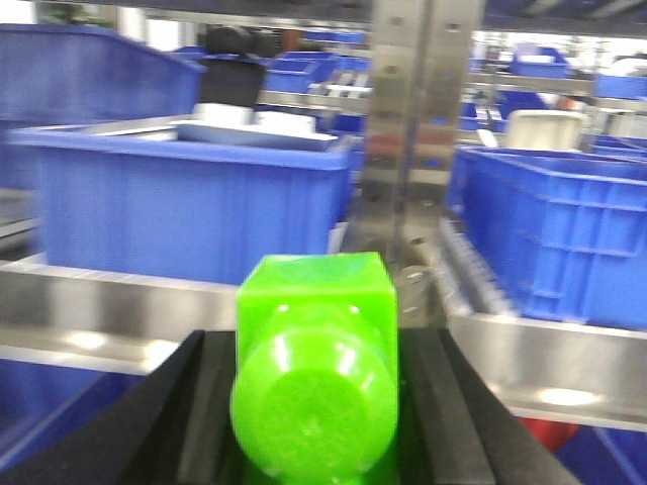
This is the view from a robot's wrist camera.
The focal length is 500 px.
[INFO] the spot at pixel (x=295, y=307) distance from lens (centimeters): 9.5
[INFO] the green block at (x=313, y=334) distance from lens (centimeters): 8.9
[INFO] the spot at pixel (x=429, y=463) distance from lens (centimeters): 7.6
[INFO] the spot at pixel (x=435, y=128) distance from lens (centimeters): 56.6
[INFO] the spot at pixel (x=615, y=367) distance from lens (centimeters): 48.6
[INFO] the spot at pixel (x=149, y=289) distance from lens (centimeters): 54.3
